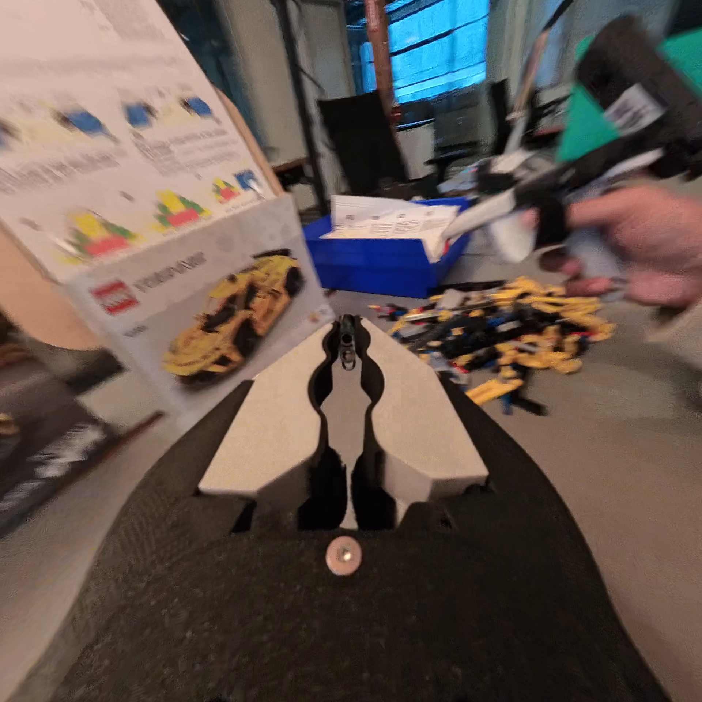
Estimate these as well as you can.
Say the depth of the surface at 530,207. Roughly is fine. Spell it out.
Ten inches.
So is the surface at 60,196 further from the camera than 9 inches, would you say? Reply YES or NO.
YES.
Which is at a greater distance from the camera, the surface at 126,187 or the surface at 289,92?
The surface at 289,92.
The surface at 289,92 from the surface at 60,196, distance? Roughly is fine. Spell it out.
One hundred ninety-five inches.
